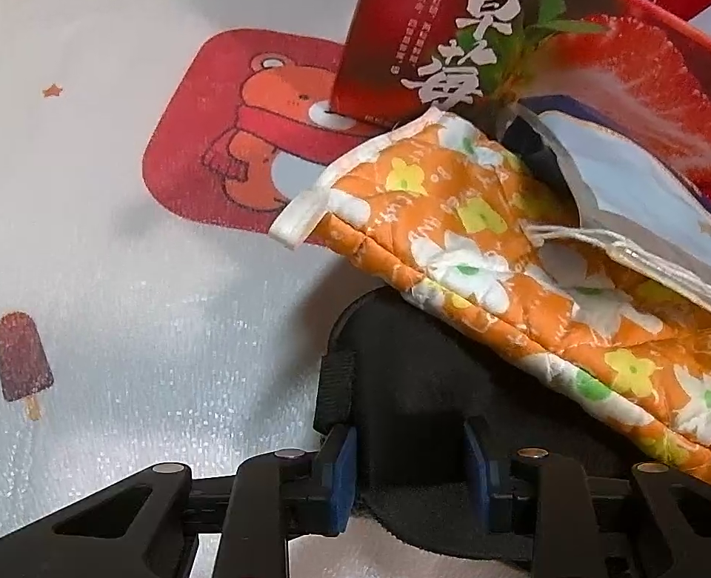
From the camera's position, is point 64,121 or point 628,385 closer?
point 628,385

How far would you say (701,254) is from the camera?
15.1 cm

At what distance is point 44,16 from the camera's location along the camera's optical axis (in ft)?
0.965

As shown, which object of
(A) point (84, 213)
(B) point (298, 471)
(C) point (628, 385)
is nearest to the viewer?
(B) point (298, 471)

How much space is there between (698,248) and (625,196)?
30 mm

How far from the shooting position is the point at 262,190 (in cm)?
24.9

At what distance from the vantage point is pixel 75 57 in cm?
27.6

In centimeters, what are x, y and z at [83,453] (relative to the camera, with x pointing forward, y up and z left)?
(16.2, -5.4, 9.2)

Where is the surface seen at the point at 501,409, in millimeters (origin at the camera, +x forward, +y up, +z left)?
(150, -34, -41)

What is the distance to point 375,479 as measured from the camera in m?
0.137

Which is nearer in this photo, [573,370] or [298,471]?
[298,471]

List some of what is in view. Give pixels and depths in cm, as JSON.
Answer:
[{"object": "black eye mask", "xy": [412, 392], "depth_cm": 14.7}, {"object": "pale blue packet", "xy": [663, 214], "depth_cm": 16.2}, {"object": "table", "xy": [49, 214], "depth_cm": 21.2}, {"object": "red strawberry box", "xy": [575, 44], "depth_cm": 23.5}, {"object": "orange flowered pouch", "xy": [575, 318], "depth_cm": 14.8}]

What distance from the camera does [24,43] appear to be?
274 mm

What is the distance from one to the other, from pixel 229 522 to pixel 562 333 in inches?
4.14

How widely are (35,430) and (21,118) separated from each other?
0.553 feet

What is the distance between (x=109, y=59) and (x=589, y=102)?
0.269m

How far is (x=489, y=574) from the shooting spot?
154mm

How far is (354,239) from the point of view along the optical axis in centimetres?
15.7
